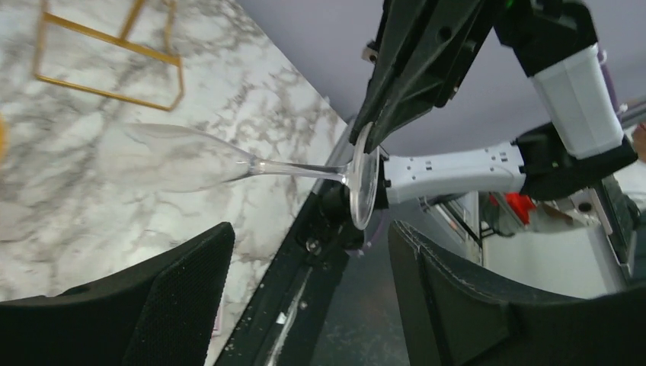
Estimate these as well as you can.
Let me know the depth of the surface at (130, 103). (Unit: metres) No need to be exact.
Approximately 0.44 meters
Let me know the depth of the surface at (387, 31). (Unit: metres) No need to be exact.
Approximately 0.20 meters
Let me know the depth of the surface at (476, 116). (Unit: metres) No need to be exact.
Approximately 0.72 meters
Let me know the depth of the surface at (587, 92). (Unit: metres) No need to be exact.
Approximately 0.33 meters
